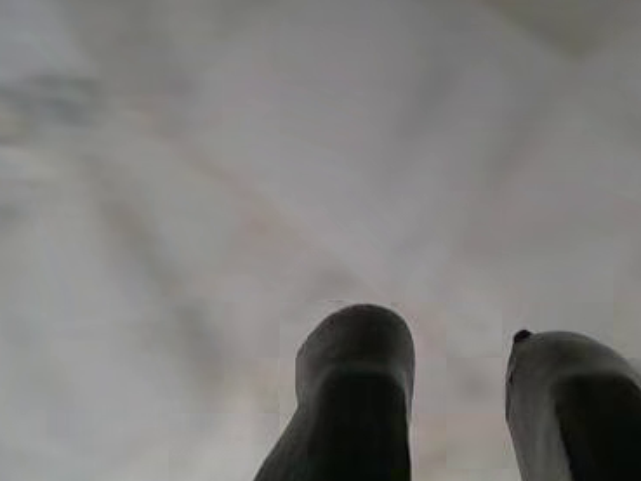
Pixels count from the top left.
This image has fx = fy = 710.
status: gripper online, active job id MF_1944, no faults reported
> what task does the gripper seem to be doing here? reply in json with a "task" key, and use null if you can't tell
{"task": null}
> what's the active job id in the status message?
the active job id is MF_1944.
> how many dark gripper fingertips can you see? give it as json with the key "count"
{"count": 2}
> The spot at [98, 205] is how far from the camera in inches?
33 inches.
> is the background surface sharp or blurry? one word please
blurry
